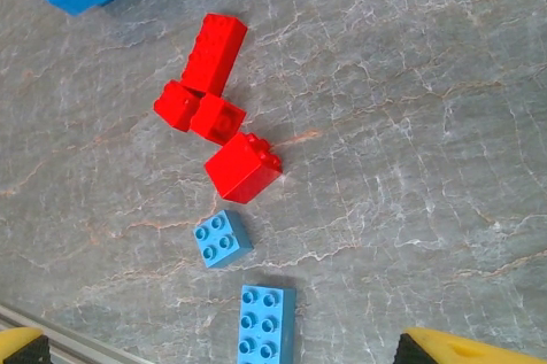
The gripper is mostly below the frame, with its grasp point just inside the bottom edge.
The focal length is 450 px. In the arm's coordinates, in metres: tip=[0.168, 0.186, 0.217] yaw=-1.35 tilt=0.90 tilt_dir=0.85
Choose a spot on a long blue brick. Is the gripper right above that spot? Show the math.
Long blue brick: pixel (267, 334)
Spot straight below the gripper: (435, 308)
Gap right in the picture ≈ -0.100 m
Gap up in the picture ≈ -0.019 m
Picture right, in the arm's axes = (cos(yaw), sin(yaw)) = (cos(-1.35), sin(-1.35)) = (0.219, -0.976)
Picture up, in the arm's axes = (-sin(yaw), cos(yaw)) = (0.976, 0.219)
Move = gap right × picture right + gap up × picture up = -0.100 × (0.219, -0.976) + (-0.019) × (0.976, 0.219) = (-0.040, 0.093) m
New position = tip + move = (0.168, 0.186) + (-0.040, 0.093) = (0.128, 0.279) m
Distance to move = √((-0.040)² + 0.093²) = 0.101 m
Lined up (within 0.02 m)? 0.101 ≥ 0.02, so no
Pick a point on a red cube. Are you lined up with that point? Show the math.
Red cube: pixel (241, 165)
Spot straight below the gripper: (435, 308)
Gap right in the picture ≈ -0.108 m
Gap up in the picture ≈ 0.093 m
Picture right, in the arm's axes = (cos(yaw), sin(yaw)) = (cos(-1.35), sin(-1.35)) = (0.219, -0.976)
Picture up, in the arm's axes = (-sin(yaw), cos(yaw)) = (0.976, 0.219)
Move = gap right × picture right + gap up × picture up = -0.108 × (0.219, -0.976) + 0.093 × (0.976, 0.219) = (0.067, 0.126) m
New position = tip + move = (0.168, 0.186) + (0.067, 0.126) = (0.235, 0.312) m
Distance to move = √(0.067² + 0.126²) = 0.143 m
Lined up (within 0.02 m)? 0.143 ≥ 0.02, so no
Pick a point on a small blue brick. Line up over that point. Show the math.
Small blue brick: pixel (222, 239)
Spot straight below the gripper: (435, 308)
Gap right in the picture ≈ -0.131 m
Gap up in the picture ≈ 0.045 m
Picture right, in the arm's axes = (cos(yaw), sin(yaw)) = (cos(-1.35), sin(-1.35)) = (0.219, -0.976)
Picture up, in the arm's axes = (-sin(yaw), cos(yaw)) = (0.976, 0.219)
Move = gap right × picture right + gap up × picture up = -0.131 × (0.219, -0.976) + 0.045 × (0.976, 0.219) = (0.015, 0.138) m
New position = tip + move = (0.168, 0.186) + (0.015, 0.138) = (0.183, 0.324) m
Distance to move = √(0.015² + 0.138²) = 0.139 m
Lined up already (within 0.02 m)? 0.139 ≥ 0.02, so no
